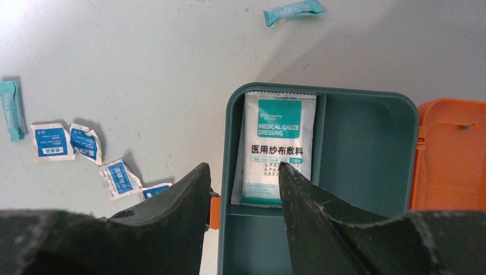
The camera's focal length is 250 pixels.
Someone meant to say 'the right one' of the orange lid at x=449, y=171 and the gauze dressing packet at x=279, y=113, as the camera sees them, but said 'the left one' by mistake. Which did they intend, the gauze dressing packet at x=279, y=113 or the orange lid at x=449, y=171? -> the orange lid
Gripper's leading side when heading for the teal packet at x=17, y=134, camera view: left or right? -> left
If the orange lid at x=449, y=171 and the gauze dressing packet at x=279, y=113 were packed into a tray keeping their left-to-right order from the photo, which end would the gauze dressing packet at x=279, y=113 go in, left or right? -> left
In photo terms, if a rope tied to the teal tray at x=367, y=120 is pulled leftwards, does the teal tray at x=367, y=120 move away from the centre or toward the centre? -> toward the centre
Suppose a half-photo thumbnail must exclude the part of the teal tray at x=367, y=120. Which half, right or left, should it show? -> left
